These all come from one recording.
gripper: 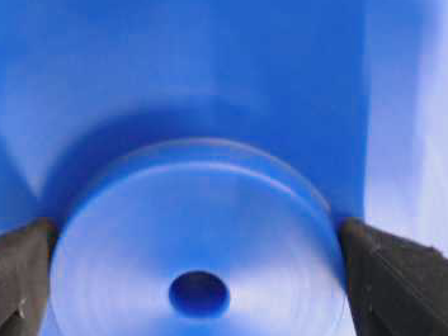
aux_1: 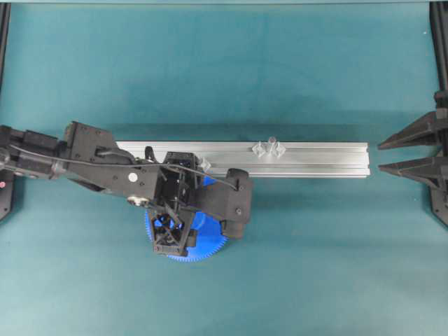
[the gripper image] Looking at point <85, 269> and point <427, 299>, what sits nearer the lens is point <427, 299>.
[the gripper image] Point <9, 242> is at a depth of 5.8 in.
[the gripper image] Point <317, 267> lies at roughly 6.3 in from the camera.
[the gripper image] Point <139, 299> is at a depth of 6.3 in.
